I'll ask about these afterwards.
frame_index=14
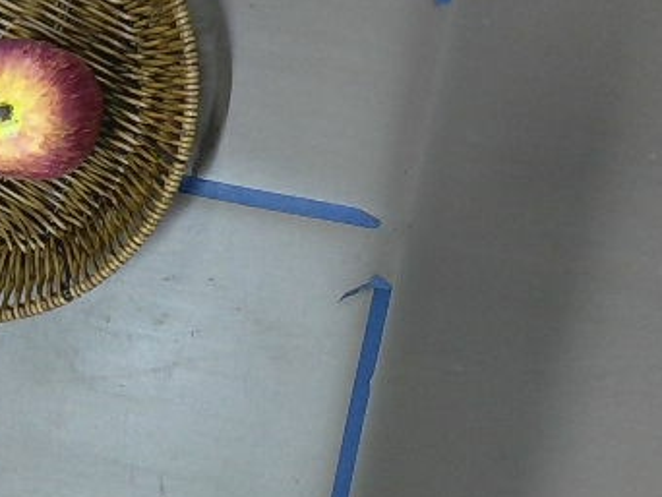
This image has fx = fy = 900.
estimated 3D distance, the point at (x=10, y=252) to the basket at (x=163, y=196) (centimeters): 10.5
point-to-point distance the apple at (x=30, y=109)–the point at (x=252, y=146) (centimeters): 12.2
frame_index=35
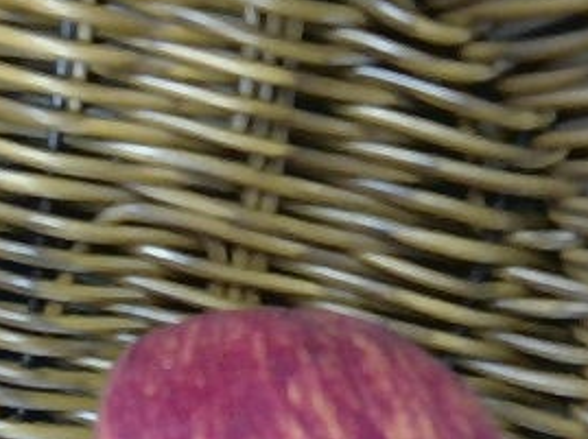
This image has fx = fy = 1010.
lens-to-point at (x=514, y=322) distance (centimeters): 16.2
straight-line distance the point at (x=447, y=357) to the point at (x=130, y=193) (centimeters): 5.7
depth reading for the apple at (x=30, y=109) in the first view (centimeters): 41.8
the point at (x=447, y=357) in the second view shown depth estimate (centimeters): 16.4
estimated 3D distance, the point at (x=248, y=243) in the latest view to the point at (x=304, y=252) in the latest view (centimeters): 0.9
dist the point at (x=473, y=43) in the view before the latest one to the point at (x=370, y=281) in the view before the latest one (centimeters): 14.0
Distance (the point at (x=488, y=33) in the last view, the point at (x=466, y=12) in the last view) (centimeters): 0.5
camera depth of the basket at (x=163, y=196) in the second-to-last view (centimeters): 45.5
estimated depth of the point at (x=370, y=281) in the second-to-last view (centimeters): 50.1
